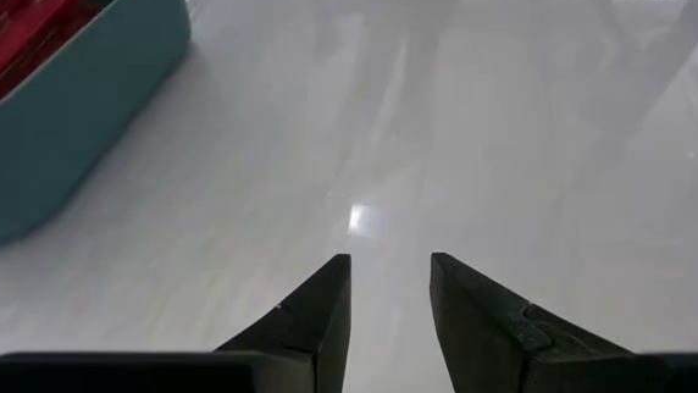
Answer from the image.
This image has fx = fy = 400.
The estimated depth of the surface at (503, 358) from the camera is 62 mm.
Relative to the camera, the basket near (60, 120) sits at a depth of 220 mm.
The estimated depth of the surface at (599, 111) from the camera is 284 mm.
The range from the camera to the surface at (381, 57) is 329 mm.
